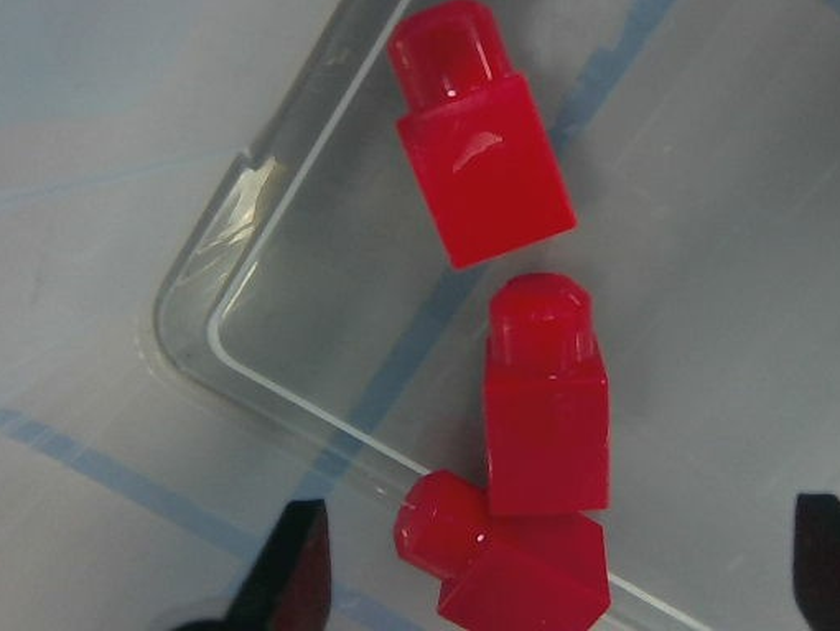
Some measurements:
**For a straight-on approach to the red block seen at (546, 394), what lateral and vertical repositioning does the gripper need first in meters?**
The offset is 0.000 meters left and 0.015 meters up.

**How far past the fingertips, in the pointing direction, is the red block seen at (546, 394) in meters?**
0.033 meters.

